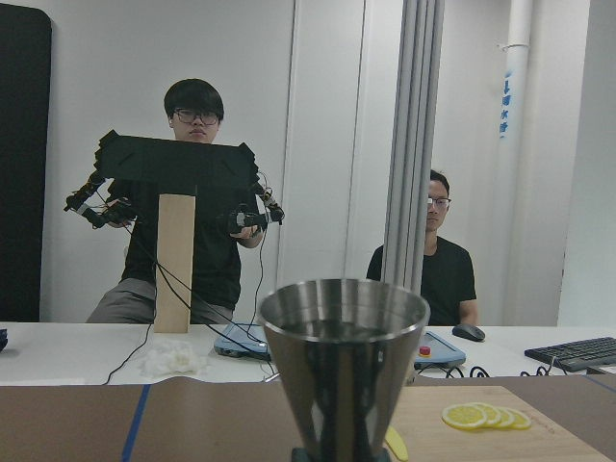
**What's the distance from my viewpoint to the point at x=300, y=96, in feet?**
8.5

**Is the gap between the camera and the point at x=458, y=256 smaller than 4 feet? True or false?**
false

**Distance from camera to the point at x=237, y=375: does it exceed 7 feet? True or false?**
false

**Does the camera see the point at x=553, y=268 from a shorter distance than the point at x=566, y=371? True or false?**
false

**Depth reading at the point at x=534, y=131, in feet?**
8.2

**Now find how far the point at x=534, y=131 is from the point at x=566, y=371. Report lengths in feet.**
5.7

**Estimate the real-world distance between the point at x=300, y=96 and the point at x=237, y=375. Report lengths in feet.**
6.4

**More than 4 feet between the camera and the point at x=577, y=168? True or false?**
true

